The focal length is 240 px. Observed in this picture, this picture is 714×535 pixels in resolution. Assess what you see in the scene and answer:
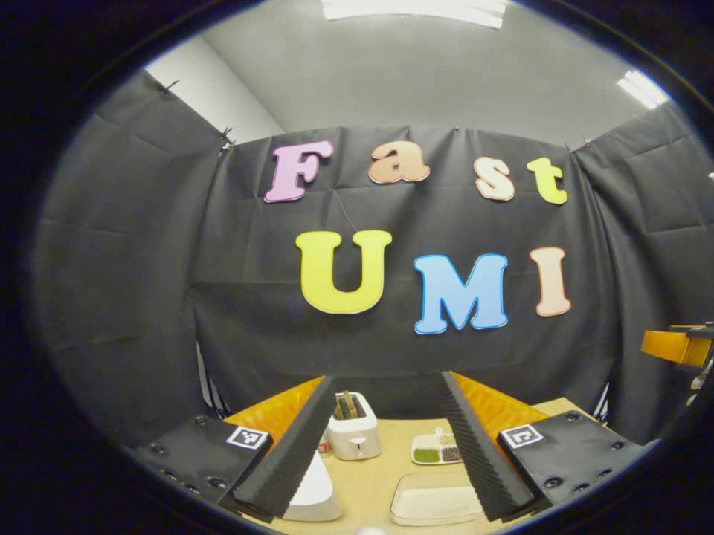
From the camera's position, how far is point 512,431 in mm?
55

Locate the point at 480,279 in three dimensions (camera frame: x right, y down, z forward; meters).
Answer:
(0.418, 0.047, 0.731)

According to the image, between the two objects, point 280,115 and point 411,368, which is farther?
point 280,115

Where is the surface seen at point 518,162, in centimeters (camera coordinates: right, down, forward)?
(69.9, -54.4, 77.6)

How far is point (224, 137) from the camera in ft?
3.311

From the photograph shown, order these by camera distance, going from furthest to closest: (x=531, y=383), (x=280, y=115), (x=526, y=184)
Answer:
(x=280, y=115)
(x=526, y=184)
(x=531, y=383)

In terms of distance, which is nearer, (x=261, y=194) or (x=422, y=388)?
(x=422, y=388)

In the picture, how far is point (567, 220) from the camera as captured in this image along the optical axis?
2.300 ft

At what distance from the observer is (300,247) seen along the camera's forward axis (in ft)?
2.718

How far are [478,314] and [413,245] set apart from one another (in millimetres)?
355

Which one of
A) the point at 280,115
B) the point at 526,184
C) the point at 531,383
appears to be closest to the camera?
the point at 531,383

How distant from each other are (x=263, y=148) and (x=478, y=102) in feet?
7.044

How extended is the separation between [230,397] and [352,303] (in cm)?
74.8

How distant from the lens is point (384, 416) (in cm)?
71.5

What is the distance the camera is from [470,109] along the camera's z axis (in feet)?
5.610

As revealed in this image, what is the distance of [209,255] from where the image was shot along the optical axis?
88.1 cm

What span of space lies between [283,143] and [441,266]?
3.105ft

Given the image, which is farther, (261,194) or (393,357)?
(261,194)

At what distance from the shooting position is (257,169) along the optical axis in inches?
36.85

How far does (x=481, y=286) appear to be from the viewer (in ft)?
2.386

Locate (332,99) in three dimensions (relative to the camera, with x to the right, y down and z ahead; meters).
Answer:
(-0.335, -2.042, 1.931)

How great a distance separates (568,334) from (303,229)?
1155 mm

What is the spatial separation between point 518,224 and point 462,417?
2.997 feet
